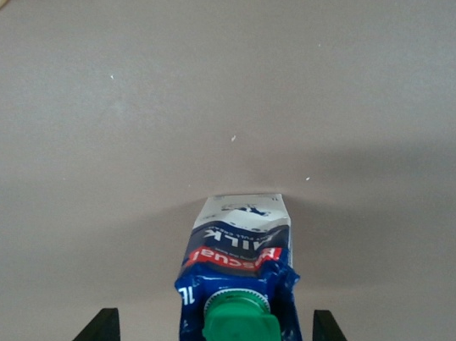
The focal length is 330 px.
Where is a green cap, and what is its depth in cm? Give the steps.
Pixel: (242, 332)
Endpoints: (204, 326), (279, 326)
Size in the image = 279 - 204 = 75 px
Physical size ≈ 3.3 cm
Depth = focal length · physical size / size in the image = 330 · 3.3 / 75 = 14.5 cm
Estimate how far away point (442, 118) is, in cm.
31.8
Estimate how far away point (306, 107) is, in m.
0.317
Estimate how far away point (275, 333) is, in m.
0.142
